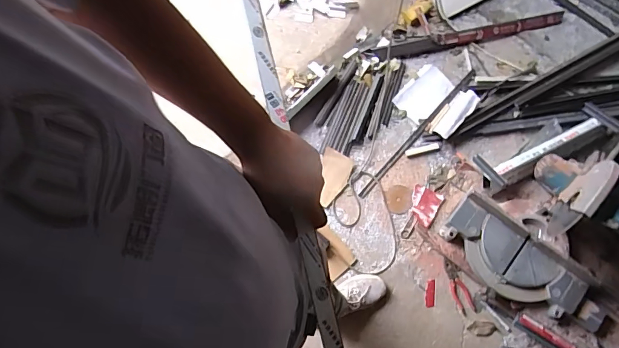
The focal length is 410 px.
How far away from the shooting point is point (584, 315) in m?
1.171

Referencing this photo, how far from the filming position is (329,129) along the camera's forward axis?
1.519 m

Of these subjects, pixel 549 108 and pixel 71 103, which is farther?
pixel 549 108

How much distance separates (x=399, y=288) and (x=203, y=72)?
3.621 feet

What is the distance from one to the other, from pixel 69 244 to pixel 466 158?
4.677 feet

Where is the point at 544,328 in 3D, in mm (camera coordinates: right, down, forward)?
(748, 489, 1193)

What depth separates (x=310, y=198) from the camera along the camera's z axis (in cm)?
49.0

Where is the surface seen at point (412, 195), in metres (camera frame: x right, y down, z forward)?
(0.376, 0.076, 1.433)

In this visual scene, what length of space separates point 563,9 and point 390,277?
1.272 m

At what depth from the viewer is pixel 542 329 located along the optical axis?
1189 millimetres

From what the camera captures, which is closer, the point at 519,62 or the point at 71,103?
the point at 71,103

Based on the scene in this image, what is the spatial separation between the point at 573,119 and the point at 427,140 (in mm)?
543

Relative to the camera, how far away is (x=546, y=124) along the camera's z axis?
142.0cm

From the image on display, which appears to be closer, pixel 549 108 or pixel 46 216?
pixel 46 216

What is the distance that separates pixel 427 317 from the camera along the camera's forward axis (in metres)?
1.315

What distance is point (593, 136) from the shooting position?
4.477 feet

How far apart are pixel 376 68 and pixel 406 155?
361 millimetres

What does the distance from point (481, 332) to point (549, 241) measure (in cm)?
37.7

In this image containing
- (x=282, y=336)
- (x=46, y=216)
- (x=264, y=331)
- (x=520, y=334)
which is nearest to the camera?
(x=46, y=216)

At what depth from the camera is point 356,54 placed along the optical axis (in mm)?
1586

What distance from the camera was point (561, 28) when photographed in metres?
1.542

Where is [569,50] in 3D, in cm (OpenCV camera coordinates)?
(102.5, -48.7, 151.5)

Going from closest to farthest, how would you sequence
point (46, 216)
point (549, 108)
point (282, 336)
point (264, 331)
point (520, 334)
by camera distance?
point (46, 216) → point (264, 331) → point (282, 336) → point (520, 334) → point (549, 108)
